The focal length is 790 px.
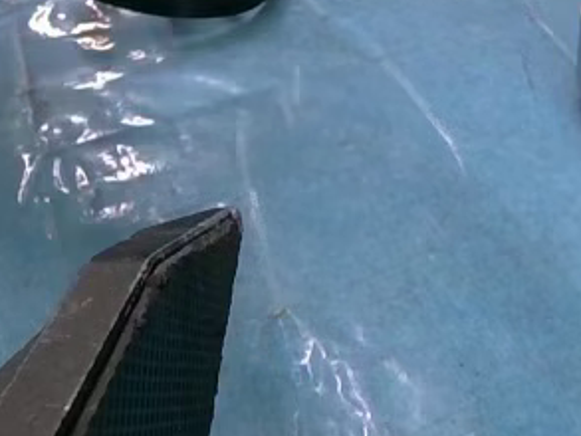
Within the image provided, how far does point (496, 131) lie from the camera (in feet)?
0.74

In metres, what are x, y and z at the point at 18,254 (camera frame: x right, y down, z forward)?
(-0.069, 0.009, 0.216)

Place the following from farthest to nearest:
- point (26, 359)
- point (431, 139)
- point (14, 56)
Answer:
point (14, 56)
point (431, 139)
point (26, 359)

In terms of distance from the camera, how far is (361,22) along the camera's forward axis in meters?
0.28

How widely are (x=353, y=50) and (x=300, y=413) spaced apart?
146mm

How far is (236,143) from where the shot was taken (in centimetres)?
23.7

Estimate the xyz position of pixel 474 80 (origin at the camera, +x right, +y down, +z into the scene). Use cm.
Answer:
(5.9, -4.4, 24.6)

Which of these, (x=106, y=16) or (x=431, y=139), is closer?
(x=431, y=139)

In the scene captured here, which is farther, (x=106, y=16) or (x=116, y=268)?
(x=106, y=16)

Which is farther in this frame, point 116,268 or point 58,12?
point 58,12

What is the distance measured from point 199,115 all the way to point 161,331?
177 millimetres

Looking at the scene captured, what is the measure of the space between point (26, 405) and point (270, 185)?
0.16 m

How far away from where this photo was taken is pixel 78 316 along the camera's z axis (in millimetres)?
76

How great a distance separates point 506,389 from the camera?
16.0cm

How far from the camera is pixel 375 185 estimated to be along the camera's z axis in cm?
21.5

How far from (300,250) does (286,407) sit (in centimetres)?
4.7

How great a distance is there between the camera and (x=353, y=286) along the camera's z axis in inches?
7.44

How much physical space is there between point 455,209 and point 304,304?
0.159 feet

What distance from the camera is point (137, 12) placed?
308 millimetres

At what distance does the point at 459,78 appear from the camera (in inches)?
9.77

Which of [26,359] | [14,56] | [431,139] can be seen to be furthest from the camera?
[14,56]

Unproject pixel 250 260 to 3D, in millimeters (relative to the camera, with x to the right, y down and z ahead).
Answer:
(-9, 11, 201)

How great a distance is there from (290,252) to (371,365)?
4.2cm
